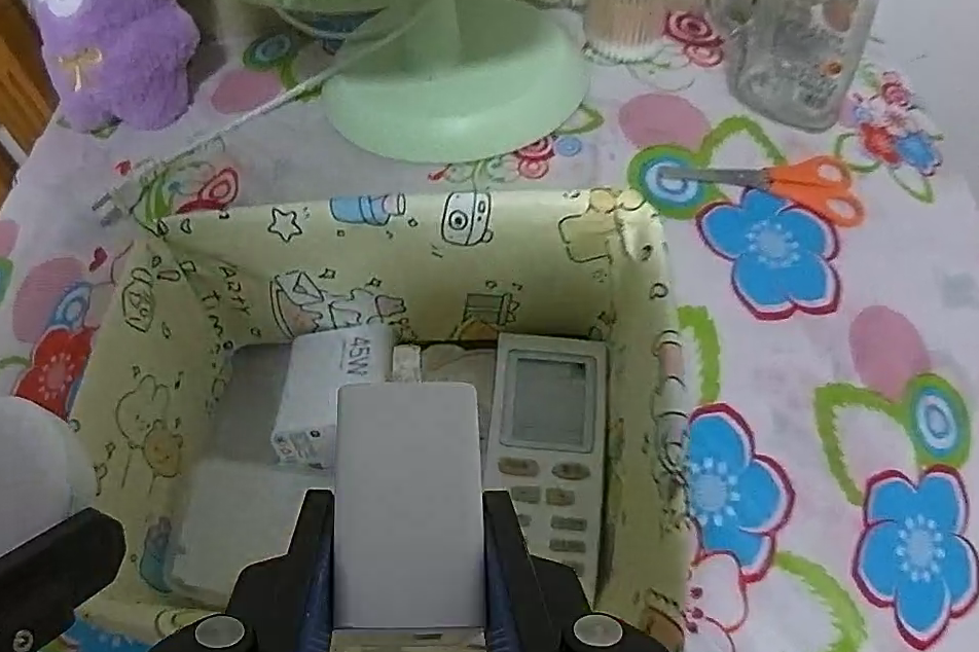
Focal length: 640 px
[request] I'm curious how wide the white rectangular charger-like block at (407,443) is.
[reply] Roughly 2.5 centimetres.
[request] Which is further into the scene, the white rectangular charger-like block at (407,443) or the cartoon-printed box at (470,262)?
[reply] That would be the cartoon-printed box.
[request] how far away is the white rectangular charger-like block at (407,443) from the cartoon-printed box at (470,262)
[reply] 13.0 centimetres or so.
